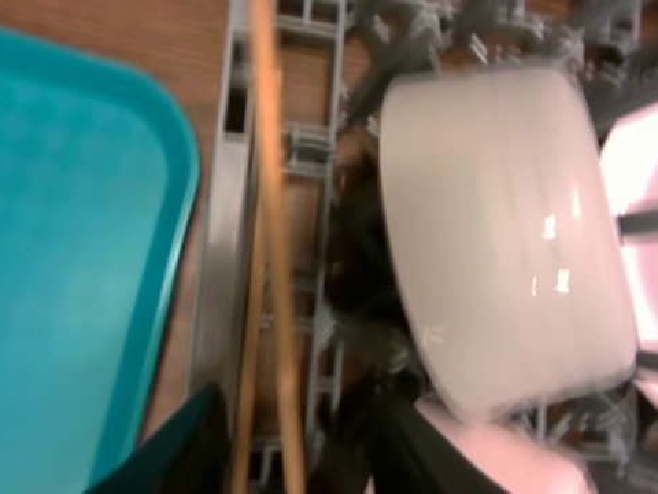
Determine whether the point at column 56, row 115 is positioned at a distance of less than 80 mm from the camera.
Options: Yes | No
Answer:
No
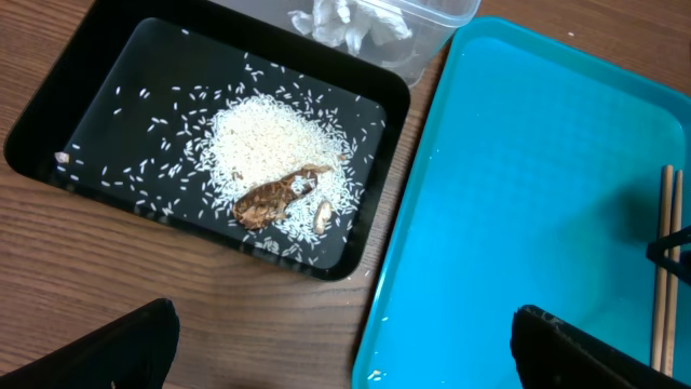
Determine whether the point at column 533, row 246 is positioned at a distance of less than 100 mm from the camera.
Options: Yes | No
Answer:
No
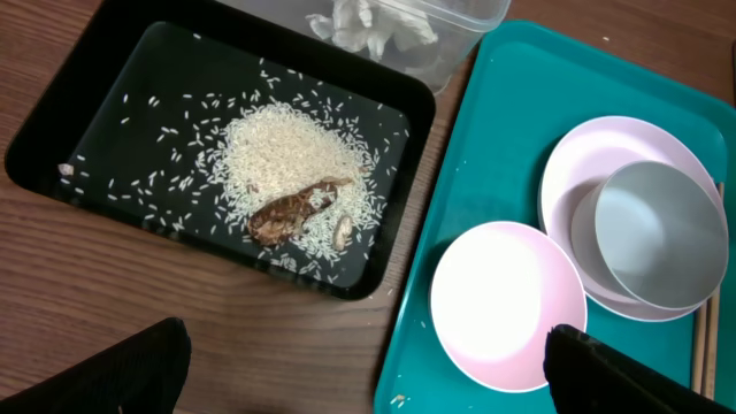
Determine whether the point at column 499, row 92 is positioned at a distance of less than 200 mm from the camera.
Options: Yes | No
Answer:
No
